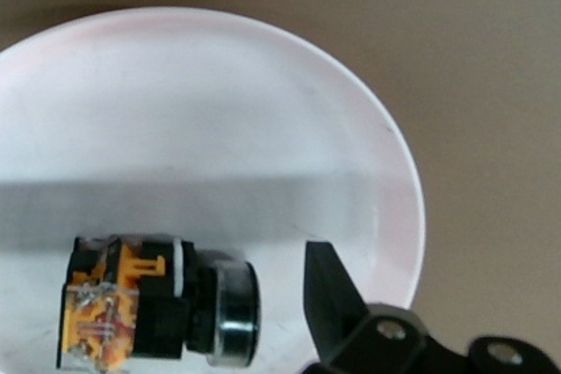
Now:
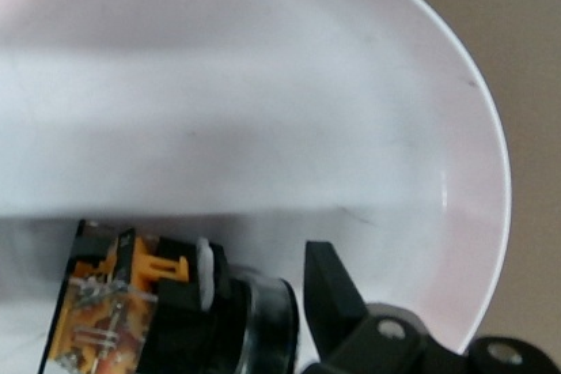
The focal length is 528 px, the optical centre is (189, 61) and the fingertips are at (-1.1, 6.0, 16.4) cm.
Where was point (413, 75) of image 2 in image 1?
[344, 117]
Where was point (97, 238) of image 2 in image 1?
[89, 251]
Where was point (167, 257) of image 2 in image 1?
[148, 258]
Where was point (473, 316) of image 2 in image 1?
[409, 283]
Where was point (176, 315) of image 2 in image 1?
[160, 305]
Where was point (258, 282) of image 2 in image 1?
[224, 266]
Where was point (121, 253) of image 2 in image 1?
[109, 260]
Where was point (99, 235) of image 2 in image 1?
[91, 248]
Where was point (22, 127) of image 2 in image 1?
[32, 163]
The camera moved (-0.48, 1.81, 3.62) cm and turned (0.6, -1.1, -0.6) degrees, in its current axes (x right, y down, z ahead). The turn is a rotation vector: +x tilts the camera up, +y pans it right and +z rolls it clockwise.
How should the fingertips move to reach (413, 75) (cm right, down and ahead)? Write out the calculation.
Match in image 1: (344, 117)
Lens distortion: small
Corrected for the turn = (344, 117) rotated by (-0.6, 1.1, 0.6) degrees = (355, 125)
Shift in x = 355 - 413 = -58 px
Pixels from centre = 355 - 189 = 166 px
Depth = (focal length * move right - pixels from centre * move ahead) / shift = (528 * (-0.48) - 166 * 3.62) / (-58) = (-253.44 - 600.92) / (-58) = -854.36 / (-58) = 14.7 cm
Right of the camera = (x - centre x) * depth / focal length = (413 - 189) * 14.7 / 528 = 6.2 cm
Down from the camera = (y - centre y) * depth / focal length = (75 - 61) * 14.7 / 528 = 0.4 cm
From the fingertips = (right, down, depth) - fingertips = (6.2, 0.4, 14.7) - (-1.1, 6.0, 16.4) = (7.3, -5.6, -1.7) cm
Between the fingers? no
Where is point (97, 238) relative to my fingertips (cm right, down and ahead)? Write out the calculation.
Match in image 1: (89, 251)
Lens distortion: small
Corrected for the turn = (89, 251) rotated by (-0.6, 1.1, 0.6) degrees = (97, 256)
Shift in y = 256 - 238 = 18 px
Pixels from centre = 256 - 61 = 195 px
Depth = (focal length * move down - pixels from centre * move ahead) / shift = (528 * 1.81 - 195 * 3.62) / 18 = (955.68 - 705.9) / 18 = 249.78 / 18 = 13.9 cm
Right of the camera = (x - centre x) * depth / focal length = (97 - 189) * 13.9 / 528 = -2.4 cm
Down from the camera = (y - centre y) * depth / focal length = (238 - 61) * 13.9 / 528 = 4.7 cm
From the fingertips = (right, down, depth) - fingertips = (-2.4, 4.7, 13.9) - (-1.1, 6.0, 16.4) = (-1.3, -1.3, -2.5) cm
Between the fingers? maybe
